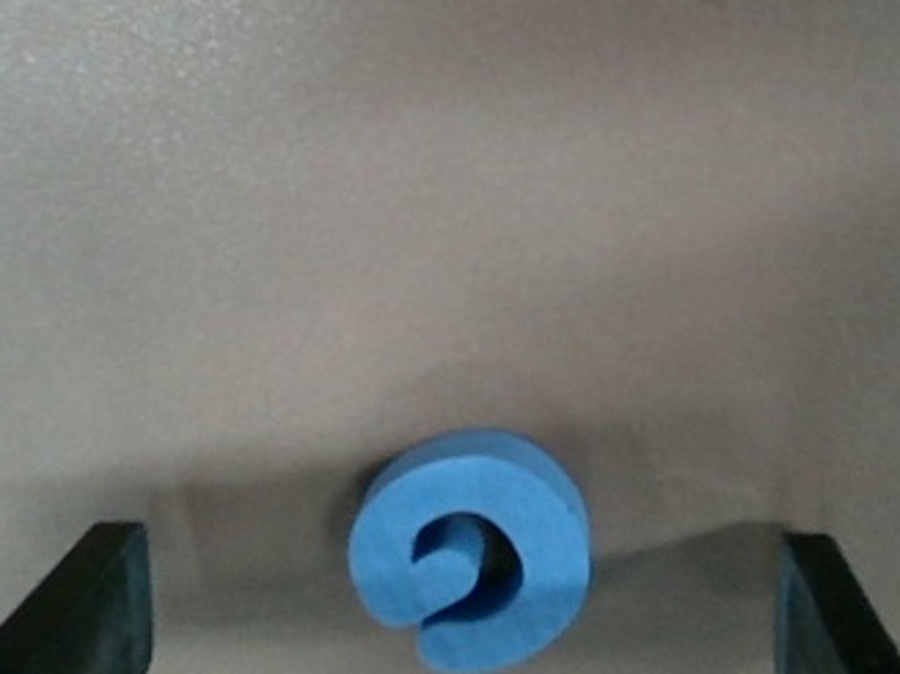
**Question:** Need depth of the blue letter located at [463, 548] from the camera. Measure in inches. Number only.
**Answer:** 5.7

